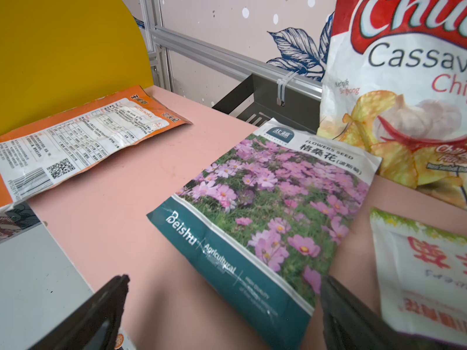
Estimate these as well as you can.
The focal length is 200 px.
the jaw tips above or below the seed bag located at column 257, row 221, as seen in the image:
below
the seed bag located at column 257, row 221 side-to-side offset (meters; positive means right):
+0.02
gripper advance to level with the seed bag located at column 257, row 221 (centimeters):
4
